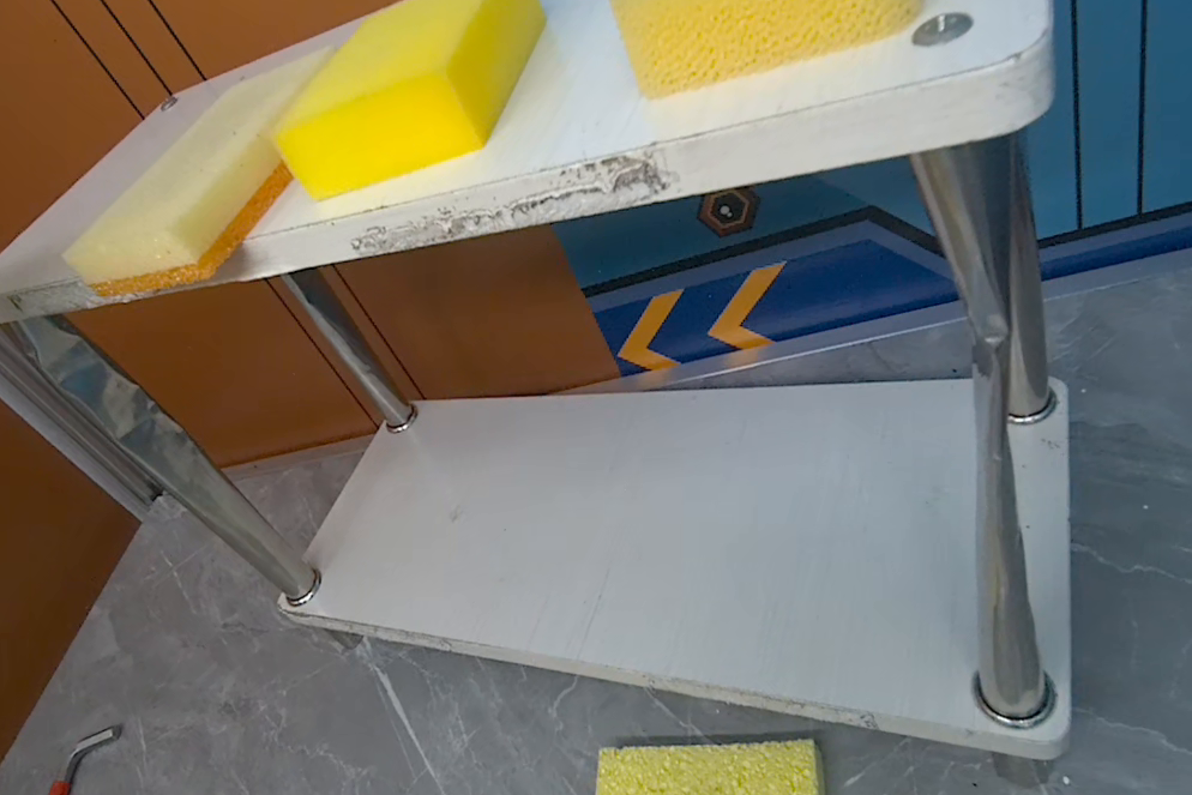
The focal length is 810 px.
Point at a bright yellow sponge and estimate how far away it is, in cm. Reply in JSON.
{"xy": [402, 104], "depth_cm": 24.7}
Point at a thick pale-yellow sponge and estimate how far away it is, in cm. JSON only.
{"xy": [202, 194], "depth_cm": 28.8}
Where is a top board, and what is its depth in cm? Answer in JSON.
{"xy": [585, 150], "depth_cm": 21.6}
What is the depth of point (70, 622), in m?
0.877
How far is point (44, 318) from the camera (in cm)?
44.5
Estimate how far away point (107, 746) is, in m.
0.700
